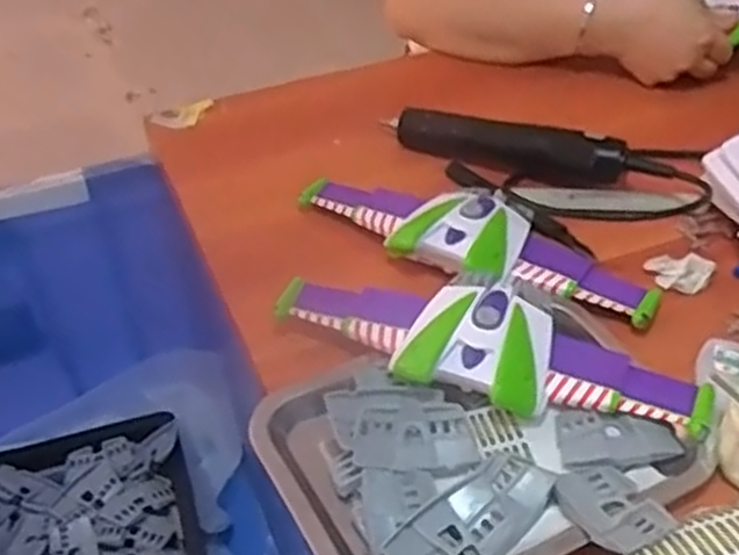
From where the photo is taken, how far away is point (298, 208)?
28.43 inches

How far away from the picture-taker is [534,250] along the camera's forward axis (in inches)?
25.87

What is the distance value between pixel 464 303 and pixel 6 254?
0.543 m

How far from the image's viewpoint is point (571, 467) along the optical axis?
524mm

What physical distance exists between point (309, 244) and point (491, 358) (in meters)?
0.217

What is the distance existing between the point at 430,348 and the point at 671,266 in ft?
0.718

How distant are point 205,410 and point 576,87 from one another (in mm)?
534

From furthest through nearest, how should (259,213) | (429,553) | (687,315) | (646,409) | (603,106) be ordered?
(603,106) → (259,213) → (687,315) → (646,409) → (429,553)

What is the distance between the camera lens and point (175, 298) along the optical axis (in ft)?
3.289

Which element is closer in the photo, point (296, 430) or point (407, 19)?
point (296, 430)

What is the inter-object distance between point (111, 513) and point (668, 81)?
0.699 metres

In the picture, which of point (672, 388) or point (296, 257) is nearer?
point (672, 388)

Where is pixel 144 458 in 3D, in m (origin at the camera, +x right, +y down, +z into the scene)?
(-0.245, 0.197, 0.918)

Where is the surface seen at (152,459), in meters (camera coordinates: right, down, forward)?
(-0.236, 0.198, 0.915)

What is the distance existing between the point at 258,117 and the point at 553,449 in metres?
0.439

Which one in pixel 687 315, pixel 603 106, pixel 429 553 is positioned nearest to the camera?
pixel 429 553

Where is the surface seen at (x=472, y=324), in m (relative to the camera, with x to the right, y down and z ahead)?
(0.066, 0.031, 0.556)

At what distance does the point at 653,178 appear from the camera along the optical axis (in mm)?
741

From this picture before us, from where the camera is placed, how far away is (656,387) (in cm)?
55.1

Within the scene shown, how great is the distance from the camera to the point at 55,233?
2.937 ft

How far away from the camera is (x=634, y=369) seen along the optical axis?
1.835 feet

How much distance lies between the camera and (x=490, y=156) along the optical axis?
74.5 centimetres
